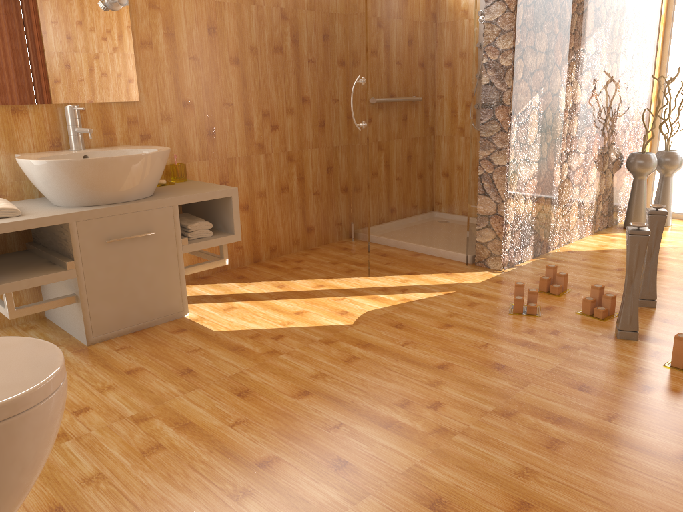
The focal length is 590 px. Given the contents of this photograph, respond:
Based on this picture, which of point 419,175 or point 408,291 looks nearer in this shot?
point 408,291

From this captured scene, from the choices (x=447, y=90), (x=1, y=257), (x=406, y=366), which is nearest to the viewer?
(x=406, y=366)

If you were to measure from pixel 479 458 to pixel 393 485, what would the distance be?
275 mm

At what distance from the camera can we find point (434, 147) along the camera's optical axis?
15.4 ft

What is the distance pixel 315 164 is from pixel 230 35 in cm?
97

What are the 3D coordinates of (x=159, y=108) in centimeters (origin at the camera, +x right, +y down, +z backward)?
(-94, -76, -305)

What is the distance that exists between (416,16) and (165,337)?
3009 mm

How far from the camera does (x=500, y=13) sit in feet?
9.90

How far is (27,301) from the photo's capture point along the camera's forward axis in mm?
2761

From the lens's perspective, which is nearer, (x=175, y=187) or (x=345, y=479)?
(x=345, y=479)

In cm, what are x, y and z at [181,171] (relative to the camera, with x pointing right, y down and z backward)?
(-84, -44, -309)

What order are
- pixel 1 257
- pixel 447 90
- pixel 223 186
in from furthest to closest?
pixel 447 90 → pixel 223 186 → pixel 1 257

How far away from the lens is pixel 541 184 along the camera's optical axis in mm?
3445

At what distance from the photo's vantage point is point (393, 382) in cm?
212

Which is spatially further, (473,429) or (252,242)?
(252,242)

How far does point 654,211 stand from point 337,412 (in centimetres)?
174

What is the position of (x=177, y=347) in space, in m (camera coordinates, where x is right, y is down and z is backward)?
(-0.68, 0.38, -2.45)

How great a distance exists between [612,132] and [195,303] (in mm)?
2986

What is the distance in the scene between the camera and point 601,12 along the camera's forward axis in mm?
3599

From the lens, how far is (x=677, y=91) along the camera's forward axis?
4.42 m

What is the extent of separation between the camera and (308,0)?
3.59 metres

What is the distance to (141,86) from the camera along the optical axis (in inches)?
116

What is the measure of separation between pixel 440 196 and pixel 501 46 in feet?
5.97
